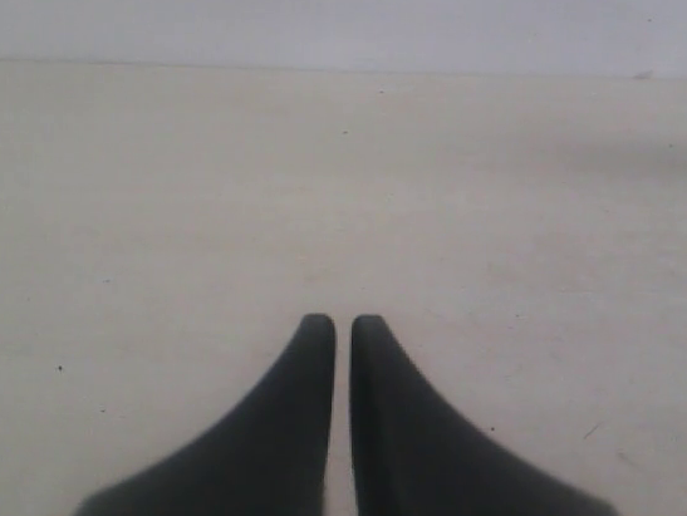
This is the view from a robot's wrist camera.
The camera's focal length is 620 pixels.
From the camera's viewpoint, the closer of the point at <4, 99> and the point at <216, 209> is the point at <216, 209>.
Of the two, the point at <241, 347> and the point at <89, 87>, the farther is the point at <89, 87>.
The picture puts the point at <214, 68> at a depth of 621 mm.
The point at <214, 68> and the point at <216, 209> are 237 mm apart.
The estimated distance from the point at <89, 87> to the point at <666, 21> is 576 mm.
